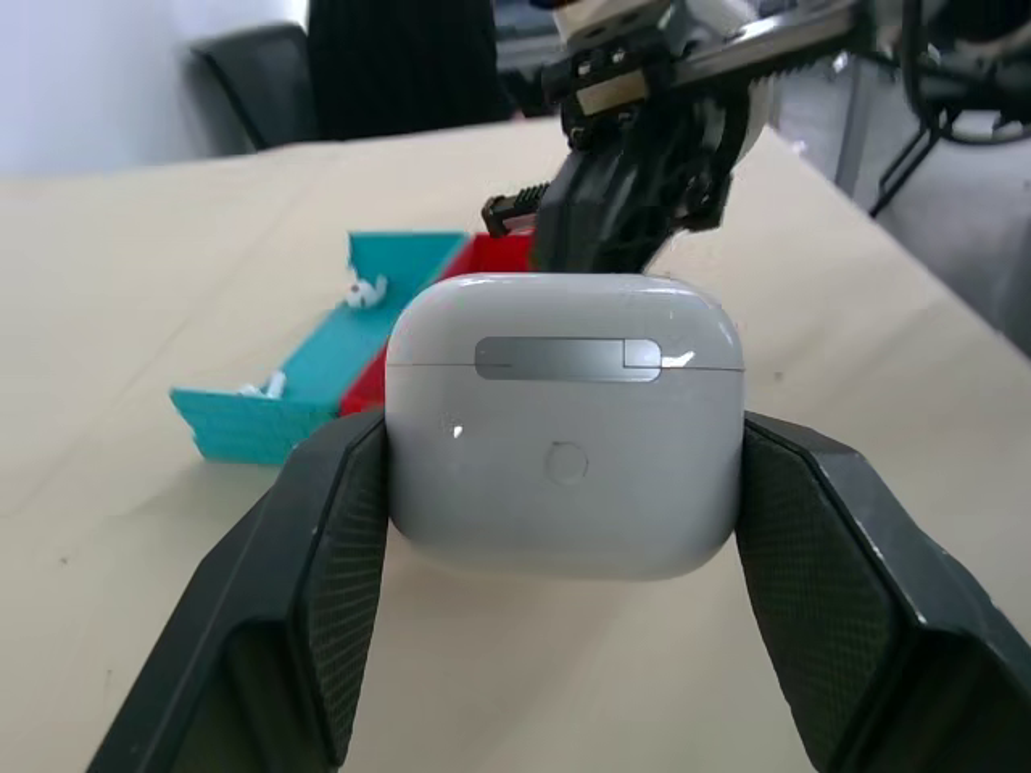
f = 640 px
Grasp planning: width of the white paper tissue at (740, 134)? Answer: not in this picture
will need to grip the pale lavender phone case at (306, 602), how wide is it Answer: can't see any pale lavender phone case
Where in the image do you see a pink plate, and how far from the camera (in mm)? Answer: not in the image
